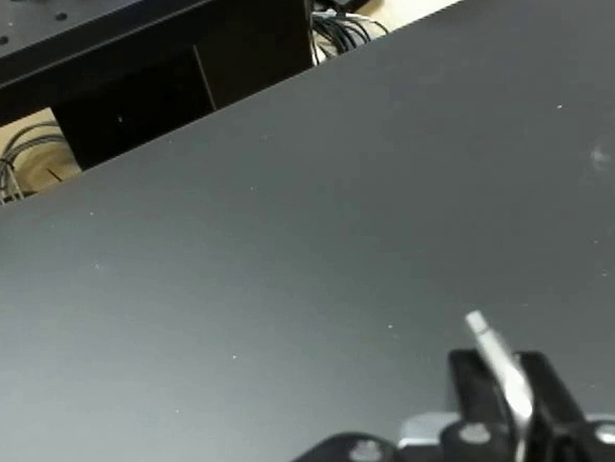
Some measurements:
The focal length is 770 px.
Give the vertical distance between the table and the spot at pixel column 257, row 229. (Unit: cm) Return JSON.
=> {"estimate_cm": 0.0}
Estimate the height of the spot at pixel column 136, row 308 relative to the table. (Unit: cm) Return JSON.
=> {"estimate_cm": 0.0}
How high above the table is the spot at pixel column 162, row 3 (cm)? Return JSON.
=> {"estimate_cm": 2.1}
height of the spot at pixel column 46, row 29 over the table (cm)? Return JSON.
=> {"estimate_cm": 3.0}
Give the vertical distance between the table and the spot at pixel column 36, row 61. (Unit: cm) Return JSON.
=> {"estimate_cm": 2.2}
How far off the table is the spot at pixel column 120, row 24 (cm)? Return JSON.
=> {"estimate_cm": 2.0}
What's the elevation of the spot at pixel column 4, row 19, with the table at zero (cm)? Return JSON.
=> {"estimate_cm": 3.0}
